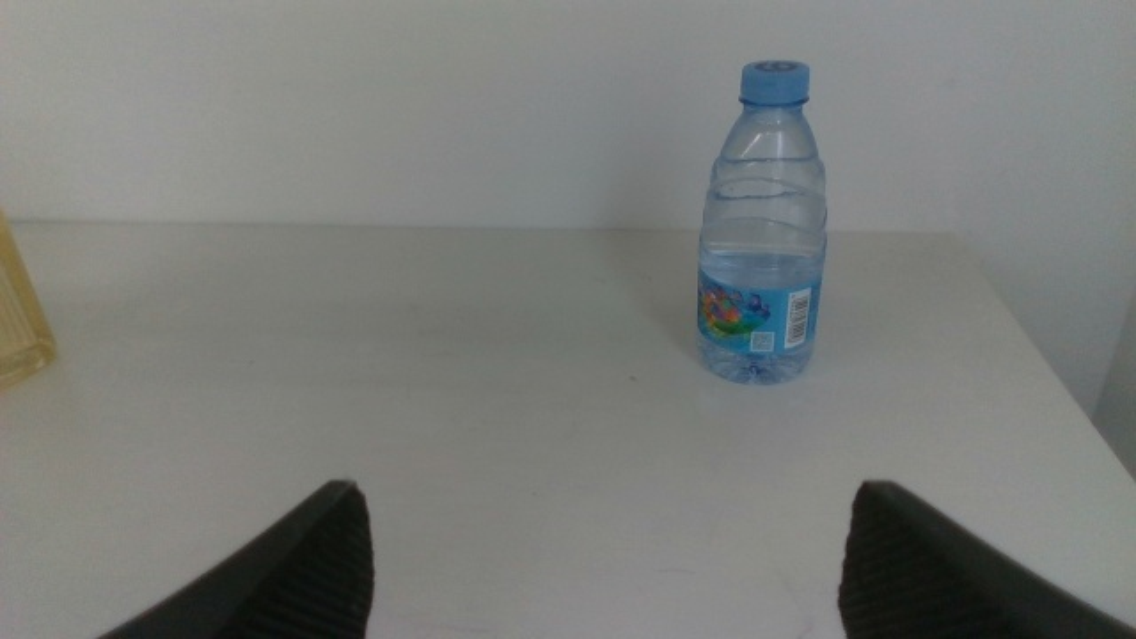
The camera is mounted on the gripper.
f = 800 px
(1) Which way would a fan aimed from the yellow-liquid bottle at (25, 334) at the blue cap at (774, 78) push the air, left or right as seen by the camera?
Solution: right
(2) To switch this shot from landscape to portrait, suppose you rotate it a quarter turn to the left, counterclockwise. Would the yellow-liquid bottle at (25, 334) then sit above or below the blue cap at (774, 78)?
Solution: below
